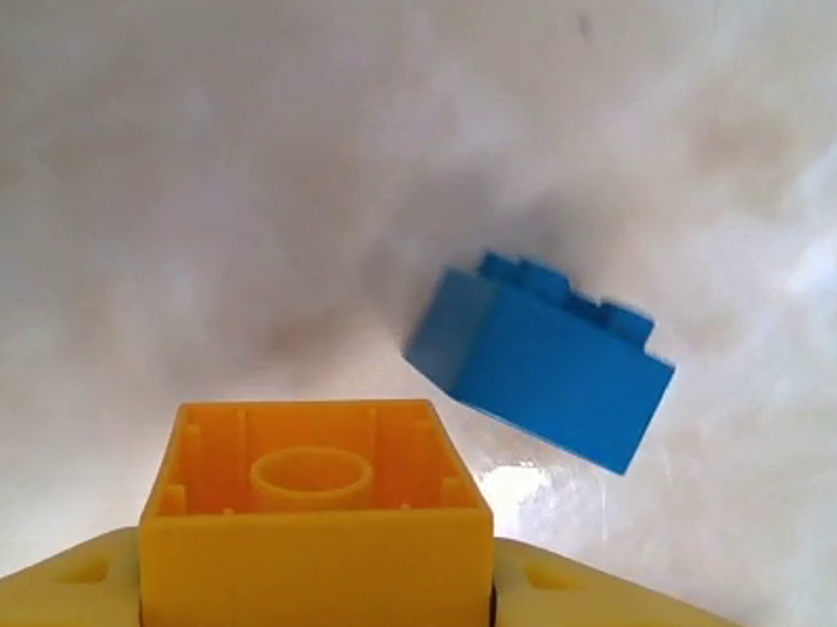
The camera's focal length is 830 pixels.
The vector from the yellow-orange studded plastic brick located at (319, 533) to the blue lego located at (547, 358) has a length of 62 millimeters.
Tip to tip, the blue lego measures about 41 millimeters.
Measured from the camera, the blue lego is 125 millimeters away.
